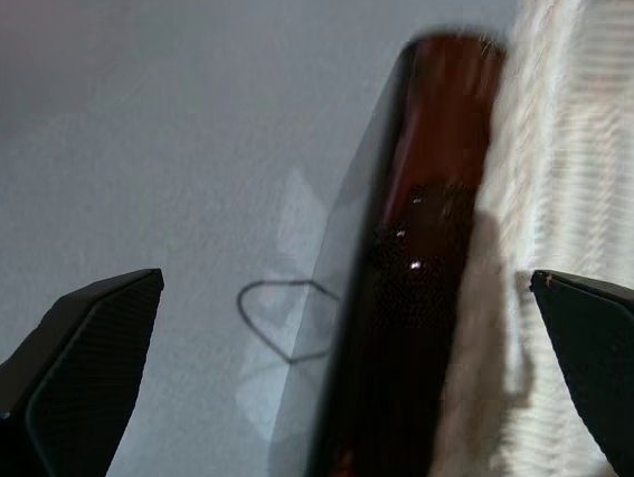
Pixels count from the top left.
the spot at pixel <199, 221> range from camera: 553 mm.
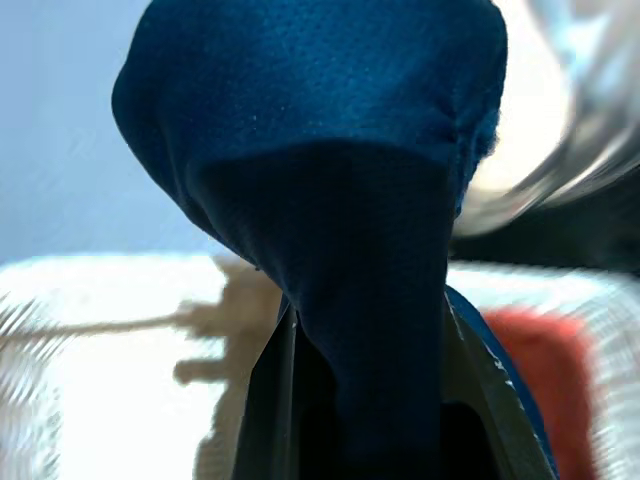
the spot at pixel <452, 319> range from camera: 81 mm.
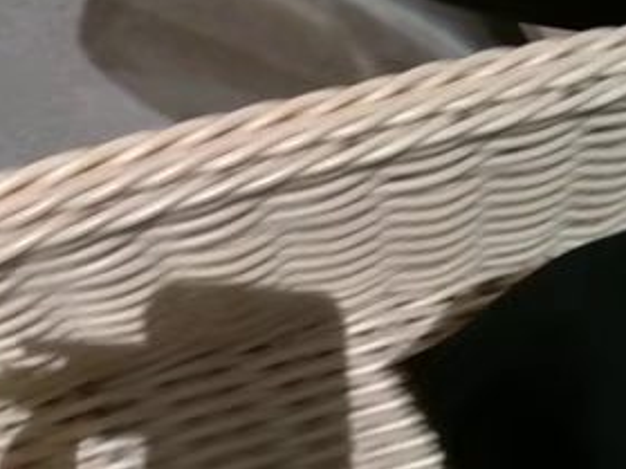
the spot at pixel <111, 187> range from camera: 134 mm.
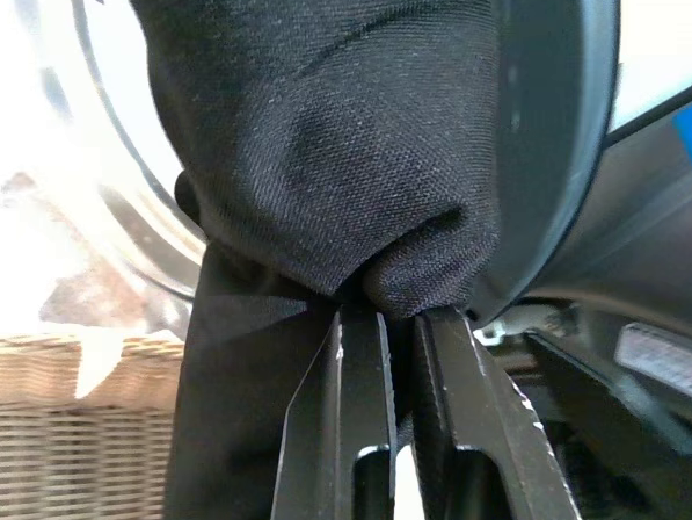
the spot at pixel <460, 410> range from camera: 71 mm.
